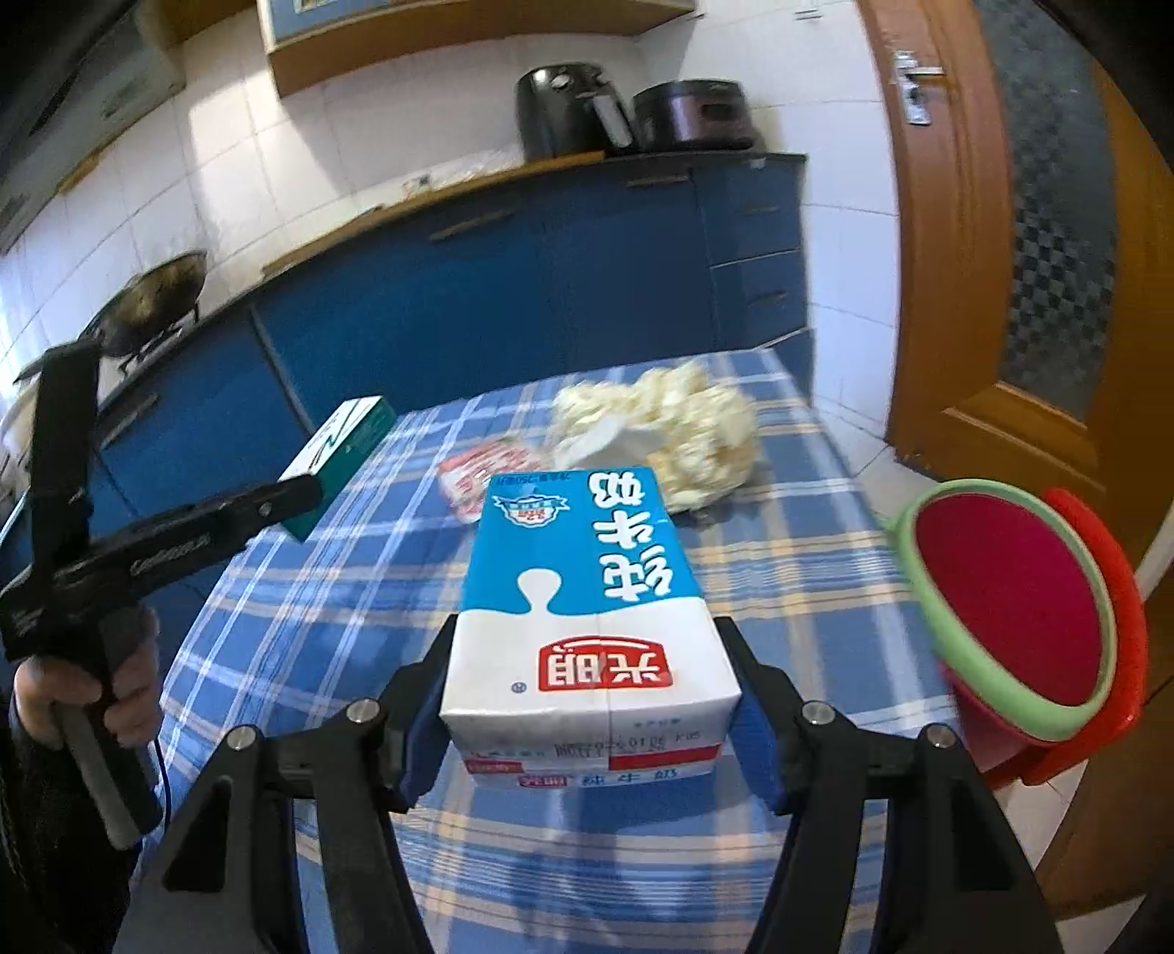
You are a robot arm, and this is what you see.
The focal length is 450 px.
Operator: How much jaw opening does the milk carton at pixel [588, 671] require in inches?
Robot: 2.3 inches
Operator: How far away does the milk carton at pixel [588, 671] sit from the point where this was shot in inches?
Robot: 3.5 inches
